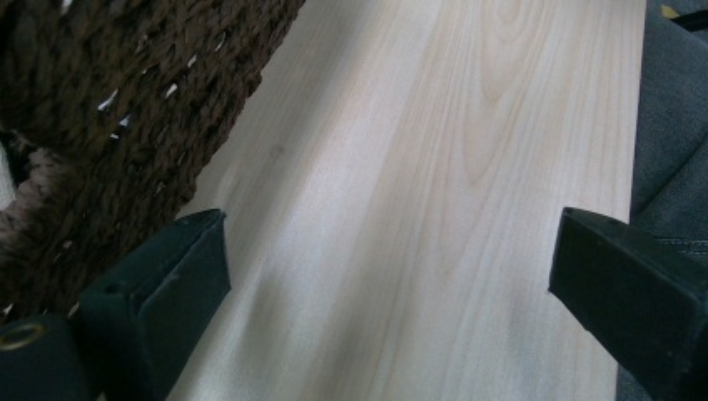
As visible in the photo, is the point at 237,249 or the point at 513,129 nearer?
the point at 237,249

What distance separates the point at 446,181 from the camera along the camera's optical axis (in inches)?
6.00

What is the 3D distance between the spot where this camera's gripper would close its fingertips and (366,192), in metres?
0.04

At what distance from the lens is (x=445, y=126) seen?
161mm

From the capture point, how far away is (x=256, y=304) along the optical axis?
0.13m

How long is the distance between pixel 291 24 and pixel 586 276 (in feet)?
0.50

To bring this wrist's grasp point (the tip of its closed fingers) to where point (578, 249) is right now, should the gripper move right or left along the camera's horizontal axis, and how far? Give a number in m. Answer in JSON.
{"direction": "right", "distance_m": 0.042}

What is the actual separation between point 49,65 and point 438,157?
0.422 ft

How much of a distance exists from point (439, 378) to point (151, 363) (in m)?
0.10

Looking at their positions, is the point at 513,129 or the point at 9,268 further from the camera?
the point at 513,129

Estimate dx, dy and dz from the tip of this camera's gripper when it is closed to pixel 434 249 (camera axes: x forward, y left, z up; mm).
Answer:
(29, -22, -12)

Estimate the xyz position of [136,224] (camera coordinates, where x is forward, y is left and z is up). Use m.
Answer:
(0.101, 0.061, -0.007)

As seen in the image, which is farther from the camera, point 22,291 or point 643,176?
point 643,176

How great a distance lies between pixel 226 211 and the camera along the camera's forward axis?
0.449ft

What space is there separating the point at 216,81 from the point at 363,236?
7.6 centimetres

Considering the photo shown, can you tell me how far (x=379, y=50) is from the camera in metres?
0.17

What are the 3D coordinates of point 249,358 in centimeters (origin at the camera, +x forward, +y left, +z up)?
(12.2, 3.5, -5.3)

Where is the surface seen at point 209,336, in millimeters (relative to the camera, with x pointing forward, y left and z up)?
(123, 49, -46)

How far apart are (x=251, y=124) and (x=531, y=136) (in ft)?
0.41

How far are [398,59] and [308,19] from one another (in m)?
0.05

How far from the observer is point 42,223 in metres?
0.07

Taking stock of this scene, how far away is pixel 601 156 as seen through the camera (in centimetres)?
16.5

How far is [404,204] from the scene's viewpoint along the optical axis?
147 mm

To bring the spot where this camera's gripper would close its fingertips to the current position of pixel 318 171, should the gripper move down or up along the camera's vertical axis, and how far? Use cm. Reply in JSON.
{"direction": "up", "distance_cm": 1.9}

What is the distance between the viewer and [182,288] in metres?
0.07

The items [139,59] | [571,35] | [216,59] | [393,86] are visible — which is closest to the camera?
[139,59]

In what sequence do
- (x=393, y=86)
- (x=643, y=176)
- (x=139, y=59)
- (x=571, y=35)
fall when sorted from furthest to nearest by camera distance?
(x=643, y=176) > (x=571, y=35) > (x=393, y=86) > (x=139, y=59)
